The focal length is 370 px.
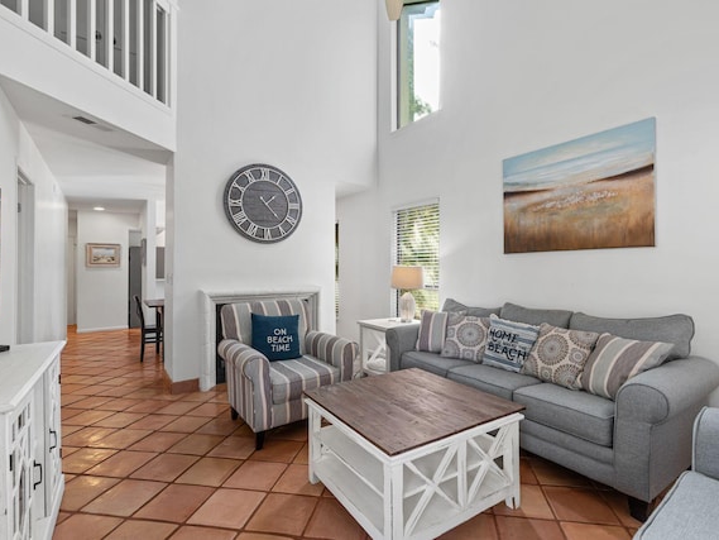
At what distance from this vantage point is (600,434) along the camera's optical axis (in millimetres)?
1727

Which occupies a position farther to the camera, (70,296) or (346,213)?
(70,296)

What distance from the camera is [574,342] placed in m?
2.23

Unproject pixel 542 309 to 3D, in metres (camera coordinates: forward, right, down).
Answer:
(2.87, 1.45, 0.31)

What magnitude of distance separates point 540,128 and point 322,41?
276cm

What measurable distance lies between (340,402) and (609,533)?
52.3 inches

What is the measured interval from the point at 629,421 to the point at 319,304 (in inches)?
121

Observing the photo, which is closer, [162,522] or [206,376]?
[162,522]

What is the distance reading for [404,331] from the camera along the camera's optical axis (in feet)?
10.5

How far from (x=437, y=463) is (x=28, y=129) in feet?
12.5

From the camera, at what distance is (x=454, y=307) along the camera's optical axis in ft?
11.3

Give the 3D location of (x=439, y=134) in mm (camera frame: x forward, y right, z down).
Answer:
(3892, 850, -1428)

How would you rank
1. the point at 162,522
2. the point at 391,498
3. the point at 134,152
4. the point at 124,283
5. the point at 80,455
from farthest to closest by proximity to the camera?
the point at 124,283
the point at 134,152
the point at 80,455
the point at 162,522
the point at 391,498

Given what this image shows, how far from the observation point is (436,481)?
4.97 ft

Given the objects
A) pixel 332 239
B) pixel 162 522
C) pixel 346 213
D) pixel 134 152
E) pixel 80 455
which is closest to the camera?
pixel 162 522

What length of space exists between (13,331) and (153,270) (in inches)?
172

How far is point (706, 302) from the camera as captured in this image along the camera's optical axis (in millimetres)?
2077

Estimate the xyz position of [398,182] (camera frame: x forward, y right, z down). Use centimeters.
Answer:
(445, 48, -105)

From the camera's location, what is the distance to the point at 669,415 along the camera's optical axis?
1.55 meters

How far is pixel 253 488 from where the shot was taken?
1.99 metres

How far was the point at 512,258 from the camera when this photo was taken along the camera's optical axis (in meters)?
3.15

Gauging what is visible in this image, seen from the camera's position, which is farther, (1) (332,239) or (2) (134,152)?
(1) (332,239)

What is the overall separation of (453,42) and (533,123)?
1.43 meters
